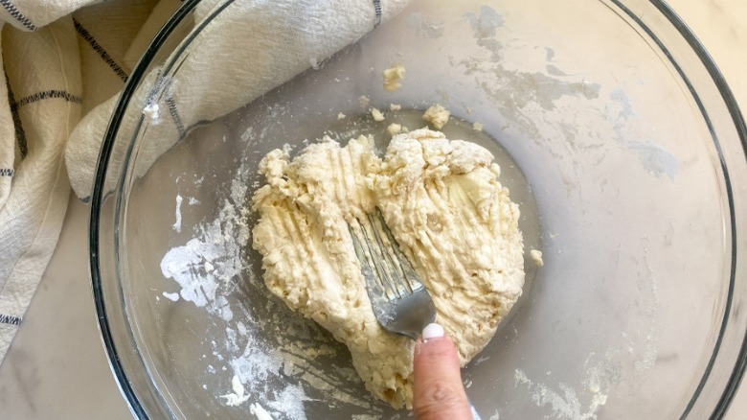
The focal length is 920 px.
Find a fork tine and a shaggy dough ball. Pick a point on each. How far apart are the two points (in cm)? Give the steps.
Fork tine: at (389, 256), depth ≈ 38.3 cm
Shaggy dough ball: at (418, 217), depth ≈ 38.0 cm
Gap across the image ≈ 2.0 cm
Depth gap = 38.3 - 38.0 = 0.3 cm
Total distance = √(gap across the image² + depth gap²) = √(2.0² + 0.3²) = 2.0 cm
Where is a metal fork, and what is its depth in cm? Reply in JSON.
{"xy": [391, 279], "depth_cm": 37.7}
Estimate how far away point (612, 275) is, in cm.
39.2
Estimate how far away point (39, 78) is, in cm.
39.1
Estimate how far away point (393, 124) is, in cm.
41.0
